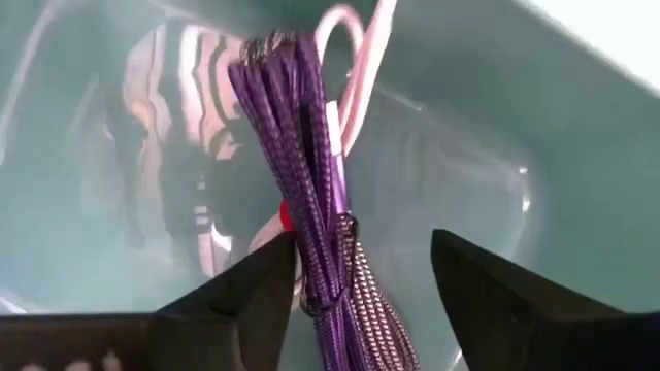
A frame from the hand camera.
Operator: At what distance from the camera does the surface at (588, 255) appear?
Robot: Depth: 17cm.
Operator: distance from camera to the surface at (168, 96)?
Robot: Close to 13cm.
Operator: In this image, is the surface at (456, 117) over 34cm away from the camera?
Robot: No
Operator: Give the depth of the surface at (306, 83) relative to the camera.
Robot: The surface at (306, 83) sits about 9cm away.
